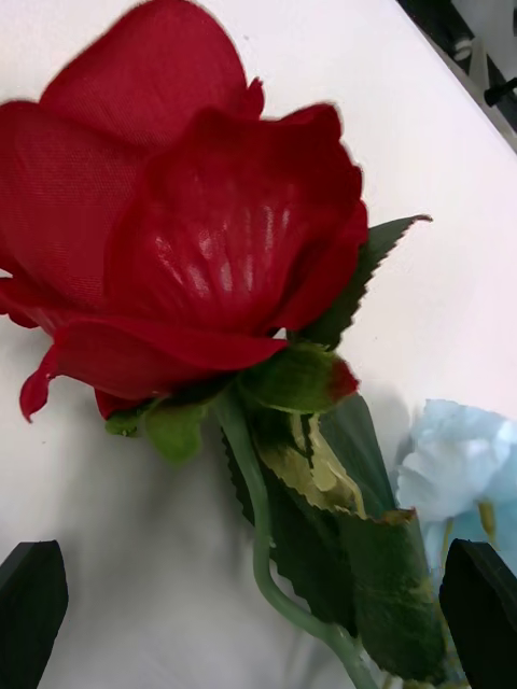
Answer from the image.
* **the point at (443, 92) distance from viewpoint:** 215 millimeters
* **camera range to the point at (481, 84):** 1278 millimeters
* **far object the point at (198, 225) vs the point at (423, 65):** the point at (423, 65)
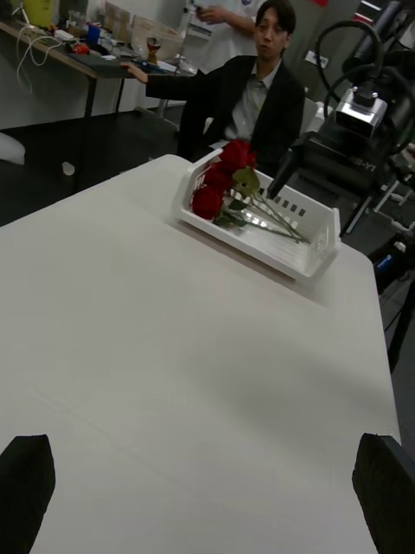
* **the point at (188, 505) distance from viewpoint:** 346 millimeters
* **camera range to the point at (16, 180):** 1903 millimeters
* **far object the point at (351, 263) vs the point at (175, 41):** the point at (175, 41)
